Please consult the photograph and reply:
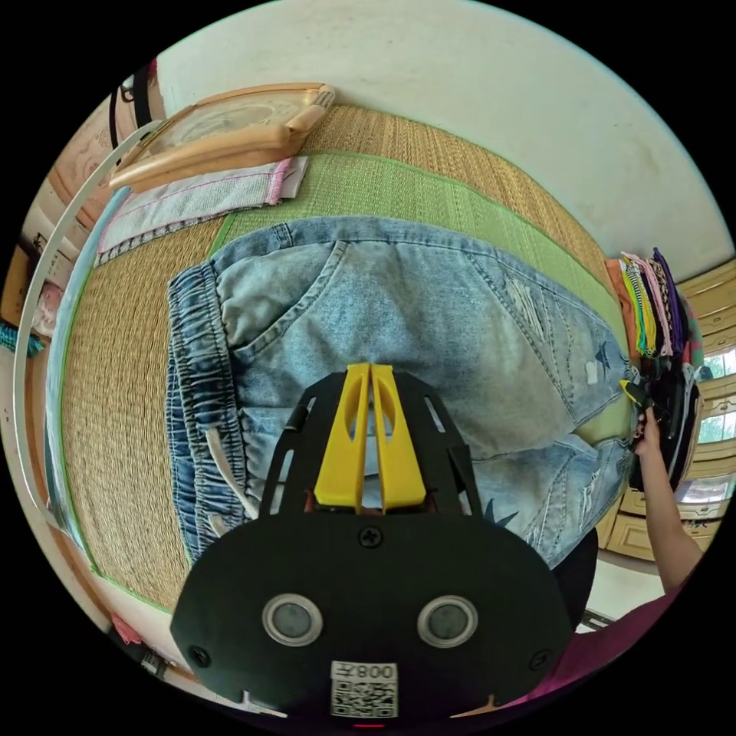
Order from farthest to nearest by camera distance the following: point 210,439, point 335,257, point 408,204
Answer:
point 408,204
point 335,257
point 210,439

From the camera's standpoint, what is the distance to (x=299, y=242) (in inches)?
9.49

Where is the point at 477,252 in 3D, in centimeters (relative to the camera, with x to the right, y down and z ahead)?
(19.3, -22.4, 33.1)

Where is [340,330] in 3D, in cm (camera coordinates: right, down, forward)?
(-3.8, -5.4, 25.8)

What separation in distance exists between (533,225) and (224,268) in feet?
2.565

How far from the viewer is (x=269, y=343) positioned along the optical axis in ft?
0.786

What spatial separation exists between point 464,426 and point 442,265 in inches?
10.12

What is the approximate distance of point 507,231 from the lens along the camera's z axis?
40.1 cm

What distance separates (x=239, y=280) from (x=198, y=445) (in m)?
0.196

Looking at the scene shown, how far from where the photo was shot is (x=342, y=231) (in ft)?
0.854

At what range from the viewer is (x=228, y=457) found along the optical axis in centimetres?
20.2

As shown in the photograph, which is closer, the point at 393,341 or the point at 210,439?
the point at 210,439

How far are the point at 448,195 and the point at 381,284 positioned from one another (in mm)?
343

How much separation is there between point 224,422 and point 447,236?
1.396 feet

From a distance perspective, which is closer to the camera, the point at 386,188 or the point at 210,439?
the point at 210,439

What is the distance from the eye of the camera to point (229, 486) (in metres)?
0.193

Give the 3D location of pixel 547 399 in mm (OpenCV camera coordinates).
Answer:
(344, 48, 337)

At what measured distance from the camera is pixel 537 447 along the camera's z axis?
33.2 cm

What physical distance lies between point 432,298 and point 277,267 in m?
0.222

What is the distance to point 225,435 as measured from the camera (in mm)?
202

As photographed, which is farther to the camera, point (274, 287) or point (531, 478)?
point (531, 478)

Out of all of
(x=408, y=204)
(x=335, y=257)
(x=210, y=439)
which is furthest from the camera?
(x=408, y=204)

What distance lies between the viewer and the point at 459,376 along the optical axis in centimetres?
30.4
